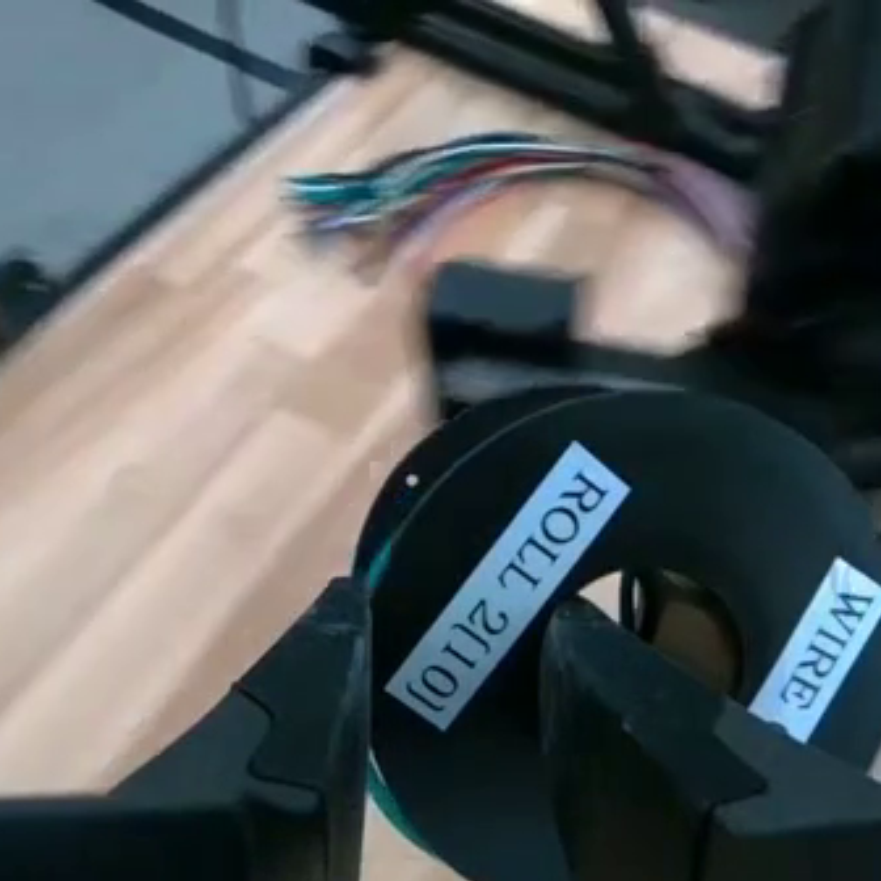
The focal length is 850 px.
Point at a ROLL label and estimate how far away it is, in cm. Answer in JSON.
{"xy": [517, 575], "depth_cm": 10.6}
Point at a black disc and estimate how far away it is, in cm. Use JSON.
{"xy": [698, 494], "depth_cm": 11.0}
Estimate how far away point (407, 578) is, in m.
0.11
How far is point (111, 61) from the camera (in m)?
1.85
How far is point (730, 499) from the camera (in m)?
0.11
